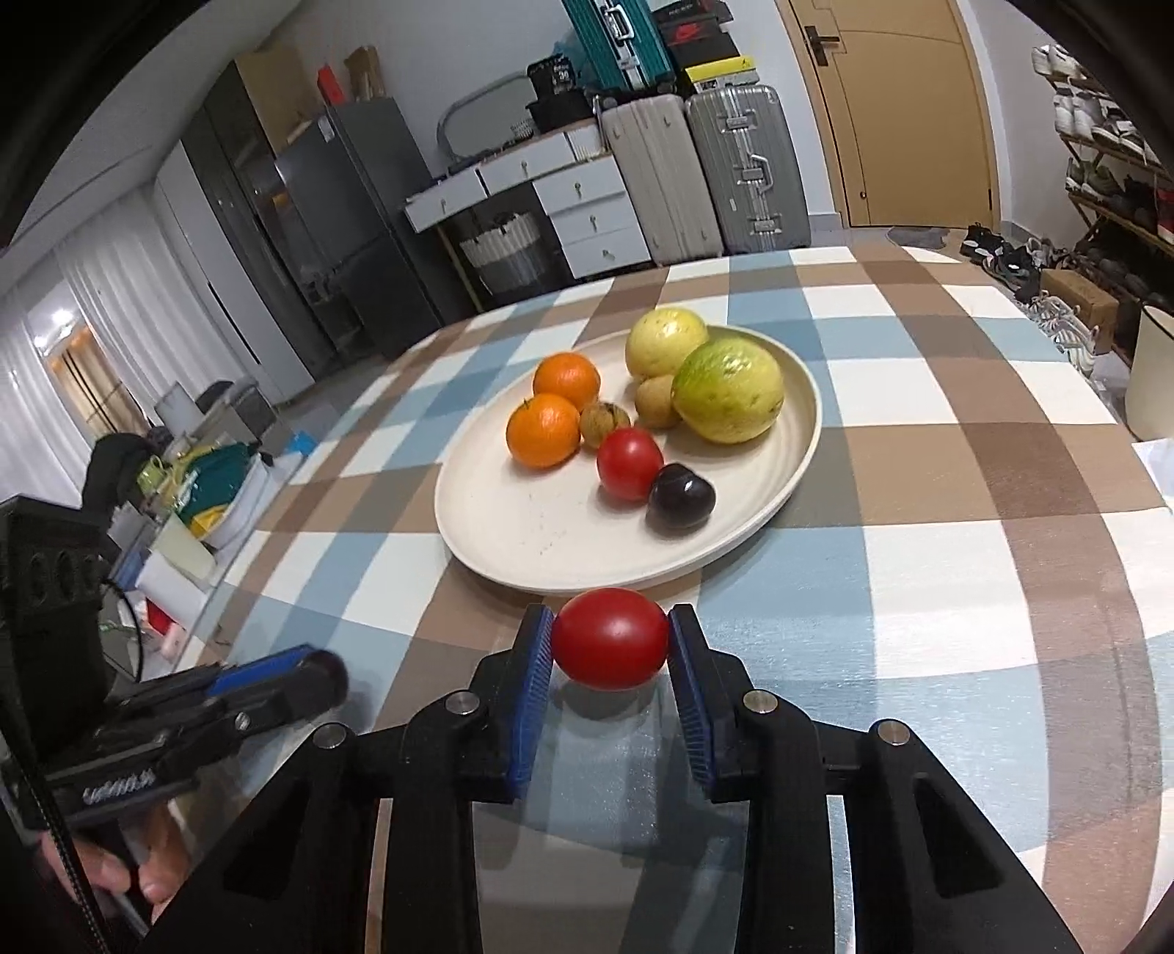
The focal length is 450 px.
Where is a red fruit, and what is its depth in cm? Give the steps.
Position in the image: (609, 637)
Edge pixels: (610, 588), (610, 690)
Apparent size = 690 - 588 = 102 px
Physical size: about 2.8 cm
Distance = focal length * physical size / apparent size = 450 * 2.8 / 102 = 12.4 cm
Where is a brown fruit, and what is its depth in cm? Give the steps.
Position in the image: (601, 419)
Edge pixels: (582, 434), (620, 407)
Apparent size = sqrt((620 - 582)^2 + (434 - 407)^2) = 47 px
Physical size: about 2.4 cm
Distance = focal length * physical size / apparent size = 450 * 2.4 / 47 = 23.0 cm
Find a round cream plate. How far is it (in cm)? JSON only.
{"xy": [536, 531], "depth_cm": 21.8}
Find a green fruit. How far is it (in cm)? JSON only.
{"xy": [727, 389], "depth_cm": 18.2}
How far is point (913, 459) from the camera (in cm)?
17.5
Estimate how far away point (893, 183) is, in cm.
172.9
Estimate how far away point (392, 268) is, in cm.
205.6
